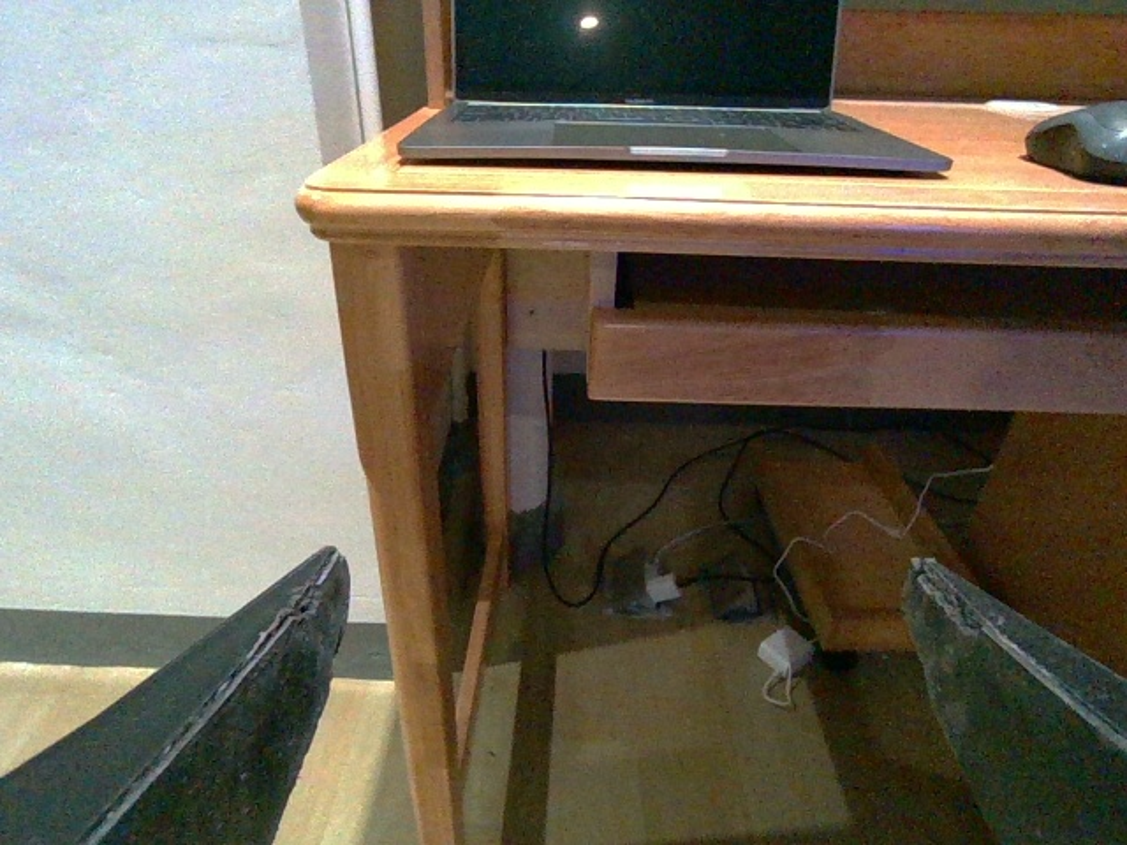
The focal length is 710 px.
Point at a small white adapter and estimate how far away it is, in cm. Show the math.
Position in the image: (788, 652)
Endpoints: (769, 635), (801, 667)
Span in pixels = sqrt((801 - 769)^2 + (667 - 635)^2) = 45 px
True span ≈ 6.1 cm
Distance = focal length * true span / span in pixels = 710 * 6.1 / 45 = 96.2 cm
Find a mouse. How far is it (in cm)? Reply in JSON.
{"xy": [1082, 141], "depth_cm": 38.2}
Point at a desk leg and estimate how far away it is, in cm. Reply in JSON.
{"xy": [390, 294], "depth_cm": 36.7}
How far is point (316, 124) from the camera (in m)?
0.605
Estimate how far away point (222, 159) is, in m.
0.617
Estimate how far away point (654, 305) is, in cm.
37.9
